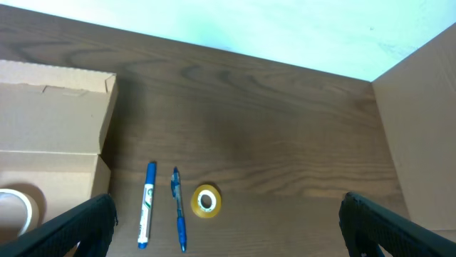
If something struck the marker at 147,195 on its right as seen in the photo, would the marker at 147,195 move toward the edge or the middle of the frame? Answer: The edge.
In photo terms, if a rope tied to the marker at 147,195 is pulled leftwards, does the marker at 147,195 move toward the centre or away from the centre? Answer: Away from the centre.
